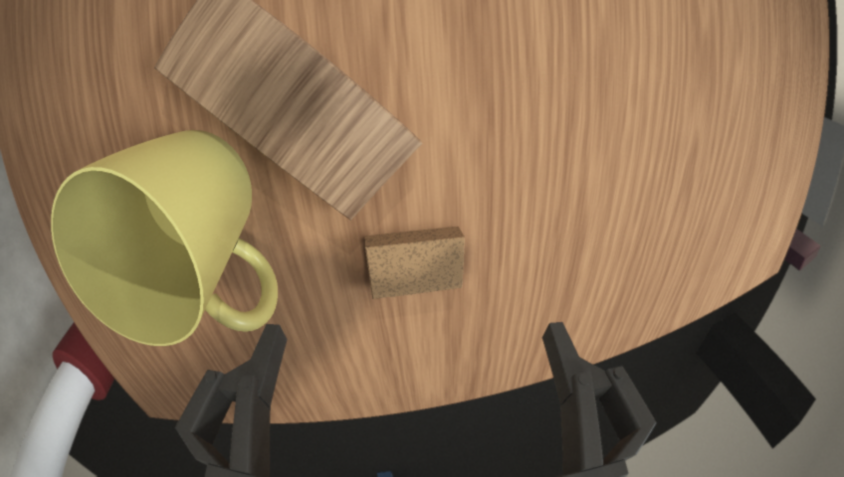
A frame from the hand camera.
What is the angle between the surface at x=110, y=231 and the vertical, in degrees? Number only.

3

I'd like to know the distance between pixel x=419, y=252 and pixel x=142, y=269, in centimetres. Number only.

17.9

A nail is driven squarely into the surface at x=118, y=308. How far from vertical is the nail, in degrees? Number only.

88

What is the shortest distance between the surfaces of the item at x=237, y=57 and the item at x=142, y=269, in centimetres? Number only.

1.4

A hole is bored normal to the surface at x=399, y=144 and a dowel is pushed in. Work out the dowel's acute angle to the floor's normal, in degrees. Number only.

0

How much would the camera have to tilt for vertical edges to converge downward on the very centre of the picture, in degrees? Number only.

30

